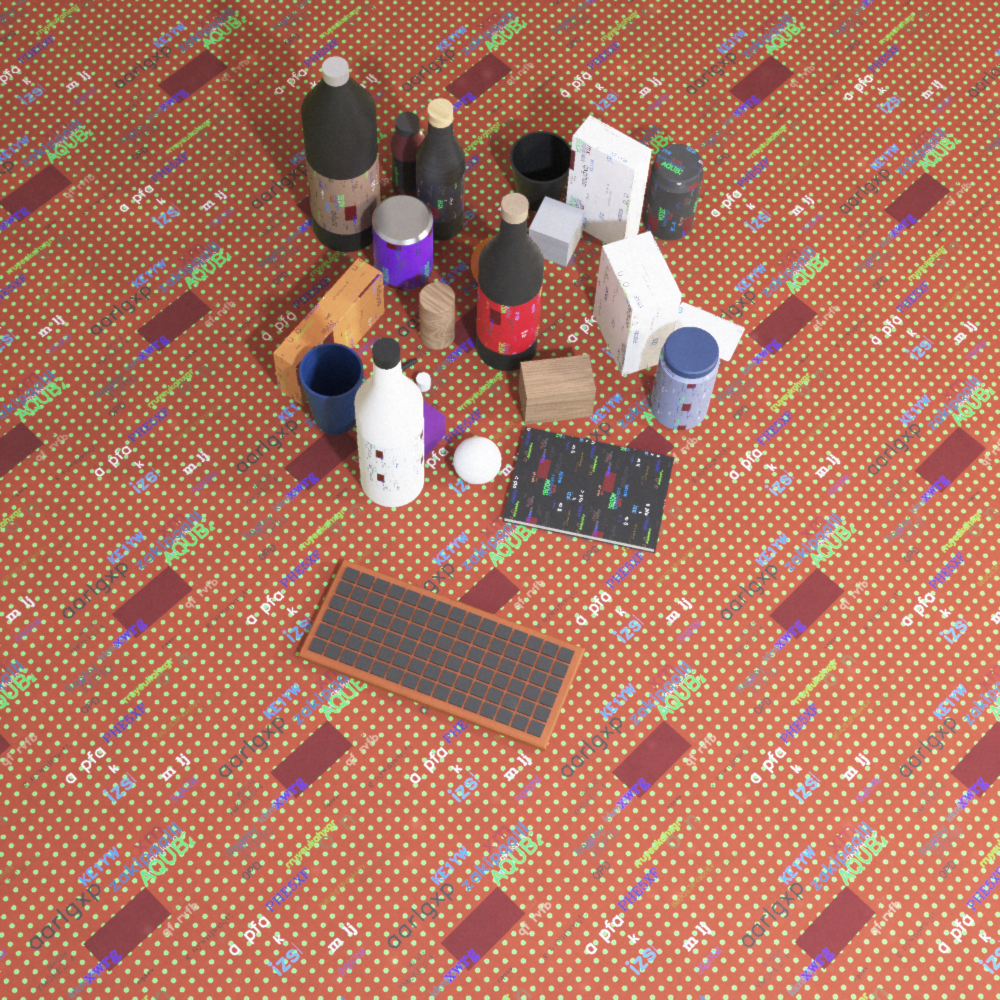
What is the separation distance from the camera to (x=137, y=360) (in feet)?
7.746

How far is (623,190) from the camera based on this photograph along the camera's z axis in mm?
2339

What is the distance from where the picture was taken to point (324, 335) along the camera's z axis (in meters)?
2.279

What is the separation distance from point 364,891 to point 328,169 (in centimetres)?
84.5

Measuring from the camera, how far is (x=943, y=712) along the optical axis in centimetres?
218.6

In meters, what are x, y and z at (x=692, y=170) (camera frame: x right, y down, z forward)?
(0.236, -0.404, 2.354)

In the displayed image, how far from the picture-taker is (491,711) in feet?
7.065

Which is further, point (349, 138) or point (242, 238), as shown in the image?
point (242, 238)

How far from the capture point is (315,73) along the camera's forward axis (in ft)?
8.412

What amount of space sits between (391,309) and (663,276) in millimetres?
361

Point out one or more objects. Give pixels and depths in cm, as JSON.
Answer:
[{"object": "box", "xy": [607, 180], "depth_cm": 234.3}]

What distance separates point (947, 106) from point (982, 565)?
67.5 centimetres

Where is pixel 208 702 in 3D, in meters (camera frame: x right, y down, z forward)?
(-0.329, 0.229, 2.167)

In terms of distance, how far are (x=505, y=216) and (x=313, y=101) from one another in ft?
0.937

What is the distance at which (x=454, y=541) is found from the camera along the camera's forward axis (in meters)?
2.264

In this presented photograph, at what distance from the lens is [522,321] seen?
227.0 cm

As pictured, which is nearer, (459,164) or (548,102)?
(459,164)

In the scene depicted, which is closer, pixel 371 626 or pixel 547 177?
pixel 371 626
